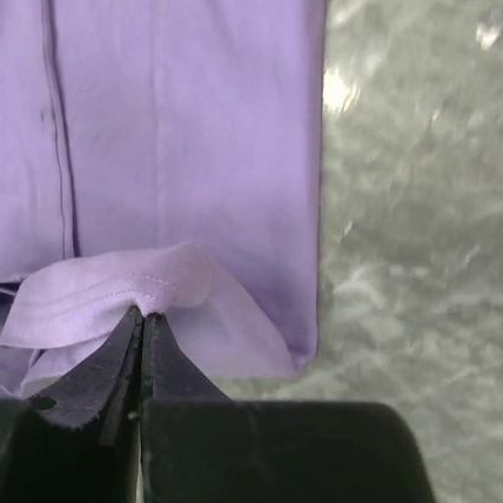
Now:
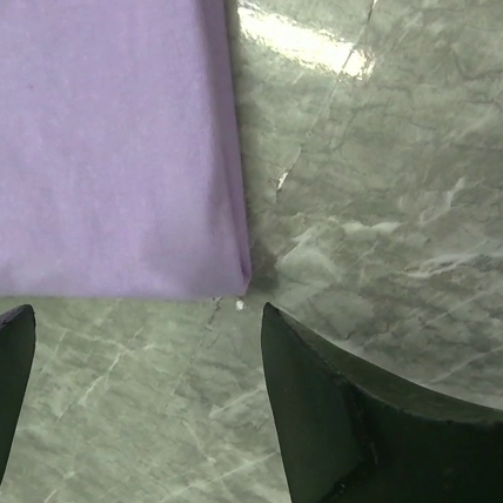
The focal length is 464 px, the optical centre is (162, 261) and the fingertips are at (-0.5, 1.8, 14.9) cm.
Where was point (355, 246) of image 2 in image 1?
[396, 284]
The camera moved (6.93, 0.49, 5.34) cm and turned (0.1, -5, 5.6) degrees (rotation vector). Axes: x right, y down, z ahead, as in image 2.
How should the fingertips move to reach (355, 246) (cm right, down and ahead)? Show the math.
Match in image 1: (396, 284)
Lens distortion: small
With the camera's turn undone = (396, 284) rotated by (-0.1, 5, -5.6) degrees = (450, 260)
Parallax in x = 450 − 355 = 95 px
Pixels from centre = 450 − 162 = 288 px
Depth = (focal length × move right − pixels from centre × move ahead) ÷ parallax = (464 × 6.93 − 288 × 5.34) ÷ 95 = (3215.52 − 1537.92) ÷ 95 = 1677.6 ÷ 95 = 17.7 cm
Right of the camera = (x − centre x) × depth ÷ focal length = (355 − 162) × 17.7 ÷ 464 = 7.4 cm
Down from the camera = (y − centre y) × depth ÷ focal length = (246 − 261) × 17.7 ÷ 464 = -0.6 cm
From the fingertips = (right, down, depth) − fingertips = (7.4, -0.6, 17.7) − (-0.5, 1.8, 14.9) = (7.9, -2.4, 2.8) cm
Between the fingers? no
